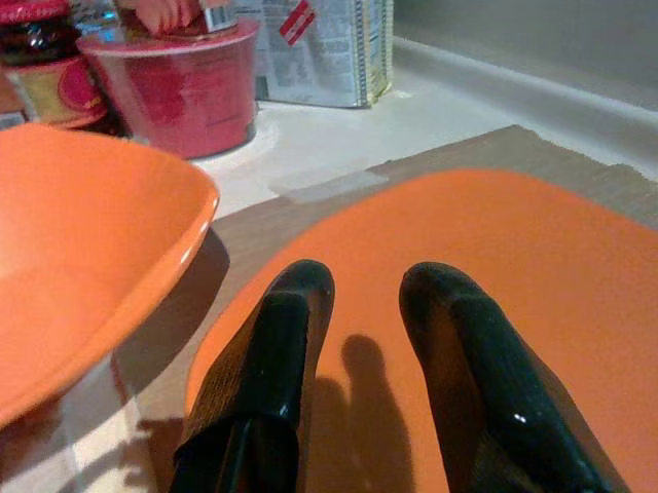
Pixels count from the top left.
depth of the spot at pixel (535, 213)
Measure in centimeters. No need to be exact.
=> Depth: 23 centimeters.
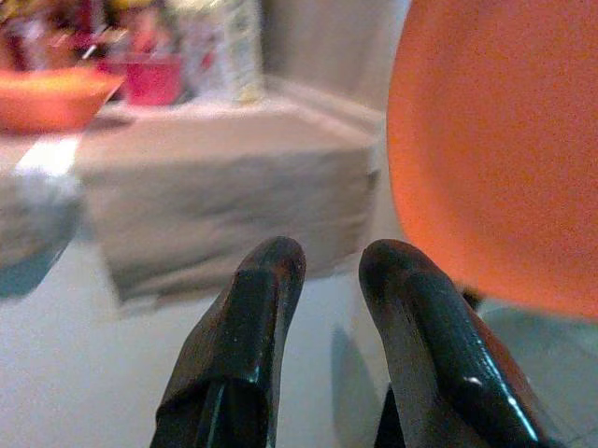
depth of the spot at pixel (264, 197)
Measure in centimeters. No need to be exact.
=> Depth: 44 centimeters.
